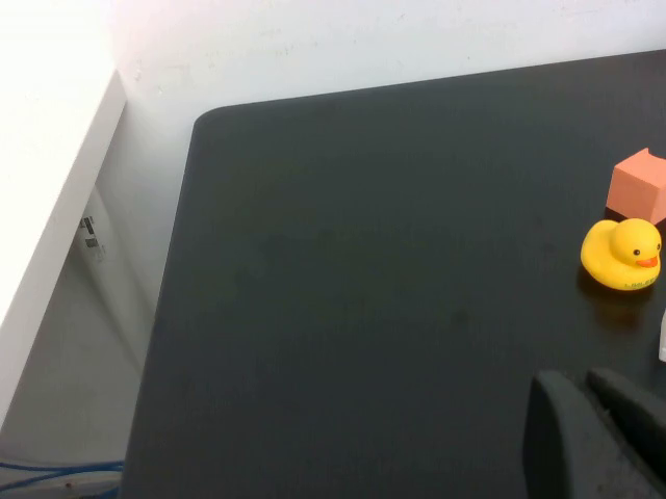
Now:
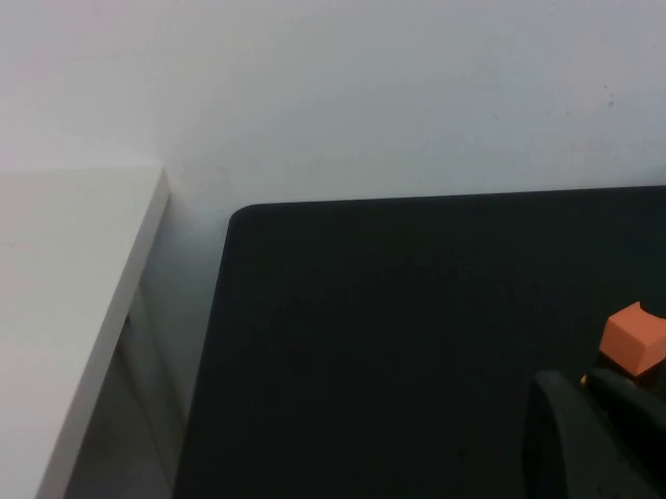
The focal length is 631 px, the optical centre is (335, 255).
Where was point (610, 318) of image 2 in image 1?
[616, 167]
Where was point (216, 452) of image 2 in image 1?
[190, 340]
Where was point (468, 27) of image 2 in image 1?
out of view
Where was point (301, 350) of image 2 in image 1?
[279, 236]
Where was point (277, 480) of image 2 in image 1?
[259, 361]
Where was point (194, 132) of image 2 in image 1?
[144, 23]
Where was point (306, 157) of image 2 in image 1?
[271, 44]
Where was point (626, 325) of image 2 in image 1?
[635, 172]
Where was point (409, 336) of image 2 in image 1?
[397, 212]
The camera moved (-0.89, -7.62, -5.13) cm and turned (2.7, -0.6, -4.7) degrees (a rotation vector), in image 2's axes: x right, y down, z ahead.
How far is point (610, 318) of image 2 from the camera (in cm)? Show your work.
Same point in image 1: (616, 167)
Lens distortion: small
Without the rotation = (616, 167) rotated by (-2.7, 0.6, 4.7) degrees = (628, 220)
Disparity in y = 220 - 318 = -98 px
Pixels from centre = 220 - 255 = -35 px
Depth = (focal length * move down - pixels from centre * move ahead) / disparity = (631 * (-7.62) - (-35) * (-5.13)) / (-98) = (-4808.22 - 179.55) / (-98) = -4987.77 / (-98) = 50.9 cm
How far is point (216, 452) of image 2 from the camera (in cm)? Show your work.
Same point in image 1: (190, 340)
Lens distortion: small
Without the rotation = (190, 340) rotated by (-2.7, 0.6, 4.7) degrees = (188, 358)
Disparity in y = 358 - 452 = -94 px
Pixels from centre = 358 - 255 = 103 px
Depth = (focal length * move down - pixels from centre * move ahead) / disparity = (631 * (-7.62) - 103 * (-5.13)) / (-94) = (-4808.22 - (-528.39)) / (-94) = -4279.83 / (-94) = 45.5 cm
